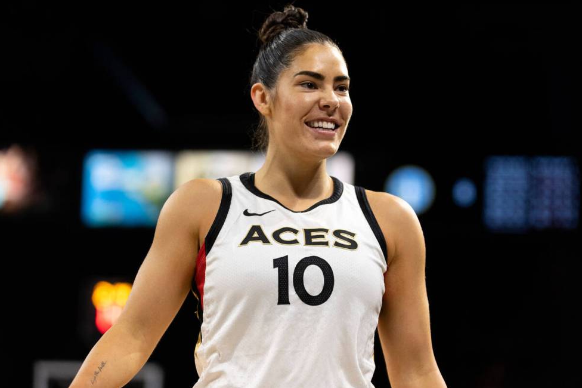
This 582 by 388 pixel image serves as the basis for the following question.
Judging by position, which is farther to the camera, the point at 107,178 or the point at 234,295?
the point at 107,178

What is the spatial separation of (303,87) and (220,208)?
15.2 inches

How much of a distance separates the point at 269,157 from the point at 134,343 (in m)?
0.71

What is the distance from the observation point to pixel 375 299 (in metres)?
4.26

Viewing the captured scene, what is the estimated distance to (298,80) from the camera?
4.43 meters

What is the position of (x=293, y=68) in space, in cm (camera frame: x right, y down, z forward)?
(1, -33, 446)

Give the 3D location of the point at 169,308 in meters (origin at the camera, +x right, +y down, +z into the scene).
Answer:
(-0.32, 0.30, 4.37)

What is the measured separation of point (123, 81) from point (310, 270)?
1420 cm

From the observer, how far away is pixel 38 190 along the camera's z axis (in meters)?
16.9

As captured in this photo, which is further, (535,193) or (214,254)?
(535,193)

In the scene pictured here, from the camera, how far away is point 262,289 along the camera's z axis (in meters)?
4.09

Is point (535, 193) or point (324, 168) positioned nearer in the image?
point (324, 168)

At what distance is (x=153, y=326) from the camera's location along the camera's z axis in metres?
4.35

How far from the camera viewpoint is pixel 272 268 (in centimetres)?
412

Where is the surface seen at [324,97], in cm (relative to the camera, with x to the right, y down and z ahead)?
(9, -25, 436)

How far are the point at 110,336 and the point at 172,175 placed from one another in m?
12.1

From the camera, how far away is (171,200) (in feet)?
14.4

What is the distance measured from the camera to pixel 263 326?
4074mm

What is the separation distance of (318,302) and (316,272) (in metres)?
0.08

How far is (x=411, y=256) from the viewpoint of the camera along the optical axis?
14.8 feet

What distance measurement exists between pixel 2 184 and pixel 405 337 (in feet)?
40.9
